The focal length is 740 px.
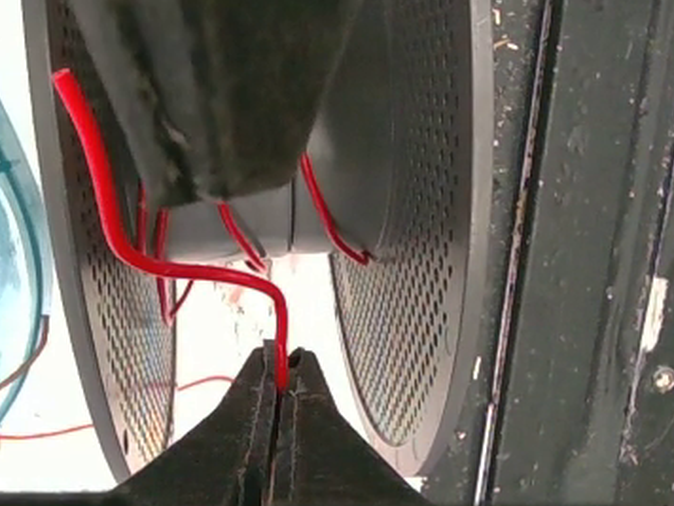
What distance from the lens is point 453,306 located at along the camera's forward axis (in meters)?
0.13

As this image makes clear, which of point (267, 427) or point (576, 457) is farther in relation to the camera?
point (576, 457)

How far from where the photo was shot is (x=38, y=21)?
104 millimetres

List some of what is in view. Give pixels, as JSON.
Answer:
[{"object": "red cable", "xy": [106, 207]}]

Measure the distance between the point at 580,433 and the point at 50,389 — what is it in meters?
0.25

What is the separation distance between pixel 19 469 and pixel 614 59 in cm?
31.3

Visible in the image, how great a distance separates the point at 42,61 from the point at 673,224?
0.30m

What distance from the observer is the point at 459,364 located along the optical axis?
5.18 inches

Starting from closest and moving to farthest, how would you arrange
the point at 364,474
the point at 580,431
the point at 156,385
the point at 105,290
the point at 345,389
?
the point at 364,474
the point at 105,290
the point at 156,385
the point at 345,389
the point at 580,431

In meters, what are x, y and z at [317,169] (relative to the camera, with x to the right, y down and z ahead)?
(-0.005, -0.020, 0.178)

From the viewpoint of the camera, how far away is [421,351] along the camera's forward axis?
14.6 centimetres

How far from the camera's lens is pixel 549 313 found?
1.128 ft

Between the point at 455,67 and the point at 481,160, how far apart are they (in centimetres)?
1.6

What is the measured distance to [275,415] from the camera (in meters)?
0.11

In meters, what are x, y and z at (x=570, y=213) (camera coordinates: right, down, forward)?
(0.104, -0.018, 0.334)

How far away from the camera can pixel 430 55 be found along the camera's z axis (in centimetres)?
13.1

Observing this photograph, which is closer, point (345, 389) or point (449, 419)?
point (449, 419)

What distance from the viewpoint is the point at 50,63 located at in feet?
0.34
